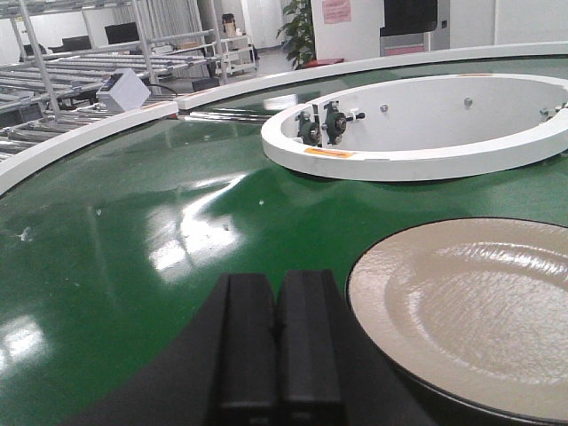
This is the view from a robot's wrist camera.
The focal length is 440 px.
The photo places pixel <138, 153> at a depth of 96.8 cm.
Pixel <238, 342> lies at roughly 9.2 cm from the camera.
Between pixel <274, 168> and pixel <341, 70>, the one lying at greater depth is pixel <341, 70>.
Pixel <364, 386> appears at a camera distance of 7.7 cm.
